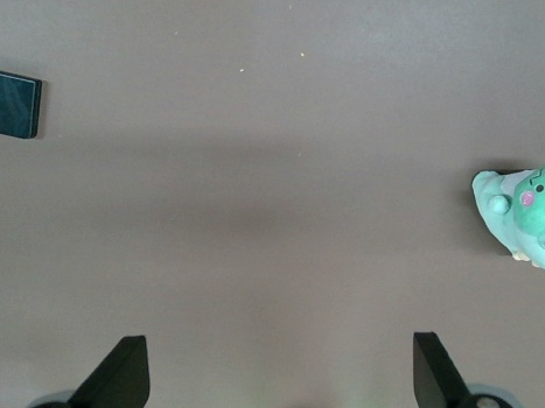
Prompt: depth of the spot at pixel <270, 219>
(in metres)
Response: ~0.652 metres.

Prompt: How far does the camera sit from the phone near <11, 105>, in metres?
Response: ~0.633 metres.

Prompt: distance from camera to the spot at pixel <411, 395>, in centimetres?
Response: ~70.5 centimetres.

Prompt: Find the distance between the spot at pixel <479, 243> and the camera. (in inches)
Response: ~24.6 inches.

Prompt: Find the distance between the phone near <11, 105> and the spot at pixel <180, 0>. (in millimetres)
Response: ~272 millimetres.

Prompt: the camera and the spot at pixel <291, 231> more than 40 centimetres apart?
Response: Yes.

